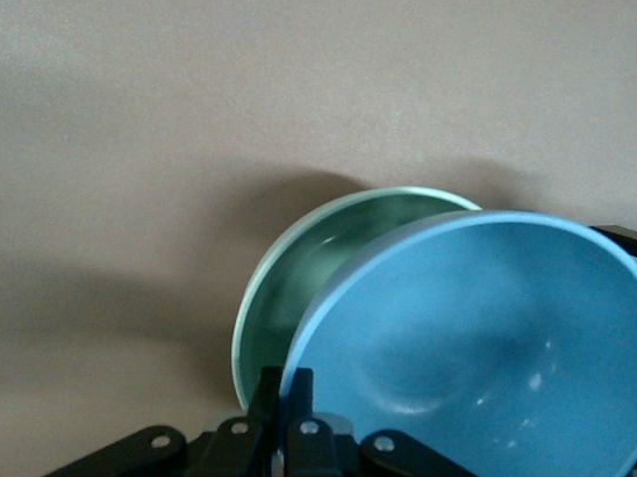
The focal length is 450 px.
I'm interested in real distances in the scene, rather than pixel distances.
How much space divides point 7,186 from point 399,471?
184mm

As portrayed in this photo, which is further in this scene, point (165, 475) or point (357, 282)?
point (357, 282)

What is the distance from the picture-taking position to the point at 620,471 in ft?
0.52

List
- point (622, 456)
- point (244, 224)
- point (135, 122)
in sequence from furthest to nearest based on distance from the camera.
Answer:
point (244, 224), point (135, 122), point (622, 456)

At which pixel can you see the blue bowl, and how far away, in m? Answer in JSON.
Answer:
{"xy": [495, 352], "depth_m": 0.193}

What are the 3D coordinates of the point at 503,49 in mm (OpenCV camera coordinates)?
(93, -95, 225)

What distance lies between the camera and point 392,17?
0.678ft

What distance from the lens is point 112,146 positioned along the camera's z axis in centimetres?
19.0

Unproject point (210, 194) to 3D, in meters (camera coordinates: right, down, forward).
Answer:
(-0.049, -0.020, 0.205)

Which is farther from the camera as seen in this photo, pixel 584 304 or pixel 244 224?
pixel 244 224

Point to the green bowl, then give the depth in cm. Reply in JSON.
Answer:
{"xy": [288, 294], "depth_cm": 21.5}

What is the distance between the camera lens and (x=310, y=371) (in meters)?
0.16

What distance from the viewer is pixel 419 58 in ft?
0.70

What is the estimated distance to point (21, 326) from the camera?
0.649 feet

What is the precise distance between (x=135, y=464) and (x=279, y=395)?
4.9cm

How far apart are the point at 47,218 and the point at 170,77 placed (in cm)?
8.0

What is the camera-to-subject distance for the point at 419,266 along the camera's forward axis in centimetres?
17.7

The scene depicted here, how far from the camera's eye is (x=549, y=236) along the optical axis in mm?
160

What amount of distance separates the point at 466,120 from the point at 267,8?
0.11 m
